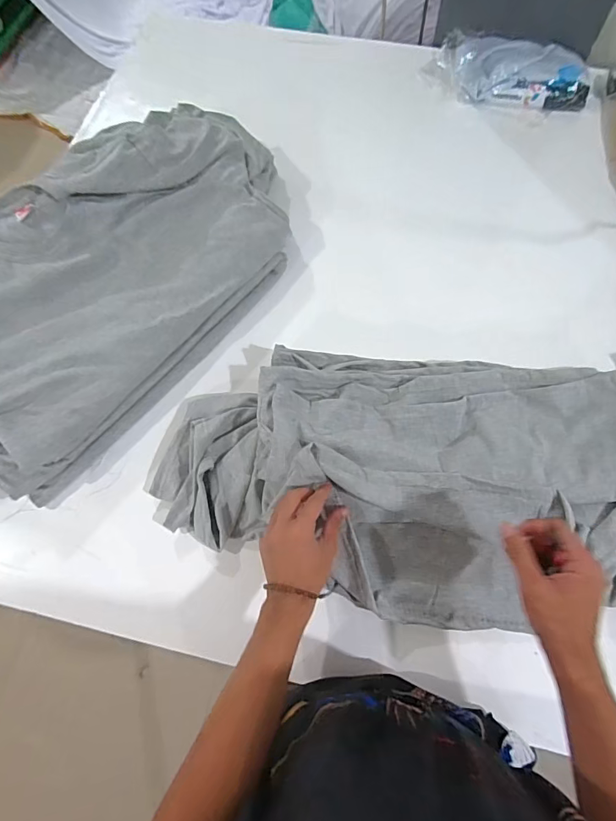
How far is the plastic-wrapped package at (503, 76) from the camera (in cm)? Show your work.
Edges: (435, 63), (590, 83)
Actual span ≈ 31.7 cm
Apparent span = √((590 - 435)² + (83 - 63)²) = 156 px
Focal length ≈ 430 px
Depth = focal length · actual span / apparent span = 430 · 31.7 / 156 = 87.4 cm
